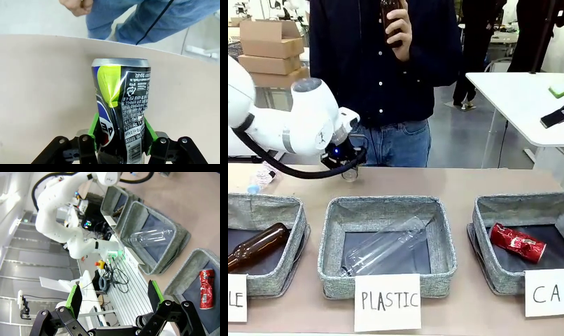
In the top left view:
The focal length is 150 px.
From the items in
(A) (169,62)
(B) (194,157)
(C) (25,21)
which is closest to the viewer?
(B) (194,157)

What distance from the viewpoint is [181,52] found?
1146 mm

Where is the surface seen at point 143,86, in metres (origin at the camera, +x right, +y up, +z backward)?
(0.026, -0.003, -0.111)

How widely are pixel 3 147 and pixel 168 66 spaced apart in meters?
0.291

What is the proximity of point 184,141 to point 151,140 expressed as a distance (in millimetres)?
27

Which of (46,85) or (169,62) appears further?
(169,62)

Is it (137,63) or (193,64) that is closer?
(137,63)

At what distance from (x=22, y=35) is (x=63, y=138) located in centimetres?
15.7

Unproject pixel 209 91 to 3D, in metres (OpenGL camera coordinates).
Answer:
(0.186, -0.017, -0.228)

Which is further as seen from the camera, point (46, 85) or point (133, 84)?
point (46, 85)

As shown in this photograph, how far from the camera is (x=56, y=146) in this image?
0.094 metres

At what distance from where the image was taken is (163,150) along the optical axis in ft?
0.289

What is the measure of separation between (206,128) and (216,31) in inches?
61.42

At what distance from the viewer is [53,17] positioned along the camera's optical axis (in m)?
0.943

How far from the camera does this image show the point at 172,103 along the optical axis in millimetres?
214

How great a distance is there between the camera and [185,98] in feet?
0.714

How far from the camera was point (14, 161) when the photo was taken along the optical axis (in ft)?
0.571

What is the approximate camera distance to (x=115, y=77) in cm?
10.6

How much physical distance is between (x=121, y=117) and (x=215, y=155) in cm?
30.5

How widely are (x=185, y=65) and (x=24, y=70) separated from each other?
24.3 cm

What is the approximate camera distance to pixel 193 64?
21.9 centimetres

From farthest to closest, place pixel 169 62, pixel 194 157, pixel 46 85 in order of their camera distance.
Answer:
pixel 169 62 → pixel 46 85 → pixel 194 157

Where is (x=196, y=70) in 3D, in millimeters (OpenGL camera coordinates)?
(147, 21, -220)
